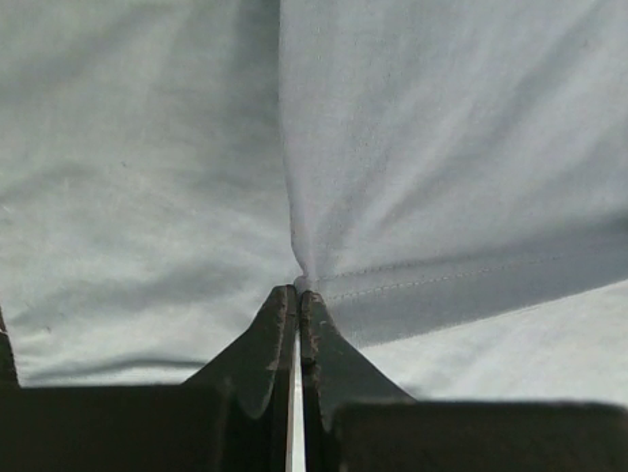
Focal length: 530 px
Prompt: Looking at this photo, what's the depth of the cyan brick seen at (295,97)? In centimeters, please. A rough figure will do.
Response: There isn't a cyan brick in this view.

